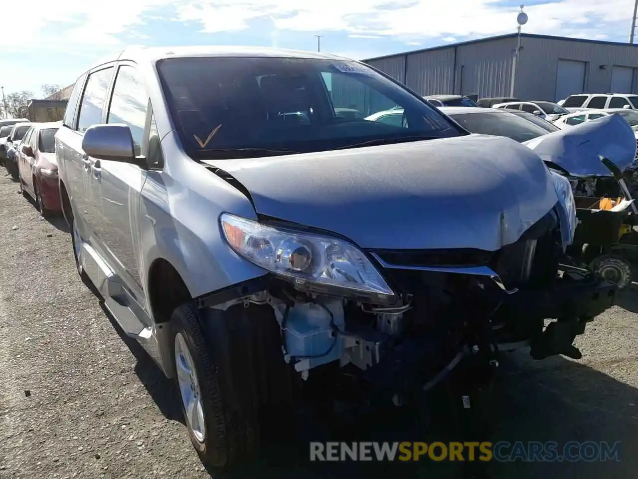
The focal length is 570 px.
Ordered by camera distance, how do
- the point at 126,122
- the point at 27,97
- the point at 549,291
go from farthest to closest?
the point at 27,97 > the point at 126,122 > the point at 549,291

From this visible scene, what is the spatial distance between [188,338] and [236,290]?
0.40 m

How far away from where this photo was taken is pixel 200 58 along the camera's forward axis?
3.24 m

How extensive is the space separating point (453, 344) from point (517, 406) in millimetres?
1288

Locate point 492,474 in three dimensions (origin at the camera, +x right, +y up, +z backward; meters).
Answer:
(0.80, -1.08, -2.61)

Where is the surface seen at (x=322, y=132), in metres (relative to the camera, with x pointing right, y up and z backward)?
(0.02, 0.57, -2.99)

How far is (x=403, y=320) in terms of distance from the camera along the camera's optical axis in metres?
2.17

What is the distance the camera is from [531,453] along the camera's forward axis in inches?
108

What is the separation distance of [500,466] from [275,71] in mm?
2436

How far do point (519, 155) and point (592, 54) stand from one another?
118 feet

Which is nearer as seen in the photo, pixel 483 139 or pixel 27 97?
pixel 483 139

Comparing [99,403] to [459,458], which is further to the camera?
[99,403]

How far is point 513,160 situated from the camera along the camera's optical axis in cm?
266

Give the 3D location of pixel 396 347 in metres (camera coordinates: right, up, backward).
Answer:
(0.28, -0.39, -2.07)

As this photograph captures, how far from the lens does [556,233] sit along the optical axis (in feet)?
8.79

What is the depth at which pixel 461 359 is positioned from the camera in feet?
7.21

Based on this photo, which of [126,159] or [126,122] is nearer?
[126,159]

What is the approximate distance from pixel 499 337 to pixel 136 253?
187 cm

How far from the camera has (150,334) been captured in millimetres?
2986

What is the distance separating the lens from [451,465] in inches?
106

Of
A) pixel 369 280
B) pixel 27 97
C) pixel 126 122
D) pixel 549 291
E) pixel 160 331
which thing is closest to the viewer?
pixel 369 280

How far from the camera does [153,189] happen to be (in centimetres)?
271

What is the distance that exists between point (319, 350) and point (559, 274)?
1511 mm
